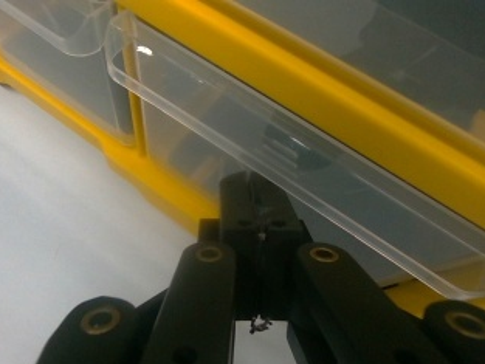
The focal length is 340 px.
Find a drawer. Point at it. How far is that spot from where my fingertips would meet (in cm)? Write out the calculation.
Where the fingertips would meet: pixel (239, 211), depth: about 11.2 cm
Drawer: pixel (454, 259), depth: about 8.3 cm
Forward = object depth - fingertip depth = 8.3 - 11.2 = -2.9 cm
Right of the fingertips: about 5.1 cm
Down from the fingertips: about 1.0 cm
Distance = sqrt(forward^2 + right^2 + down^2) = sqrt((-2.9)^2 + 5.1^2 + 1.0^2) = 6.0 cm
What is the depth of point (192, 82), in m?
0.092
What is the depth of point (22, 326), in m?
0.151
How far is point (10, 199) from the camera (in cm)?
17.6
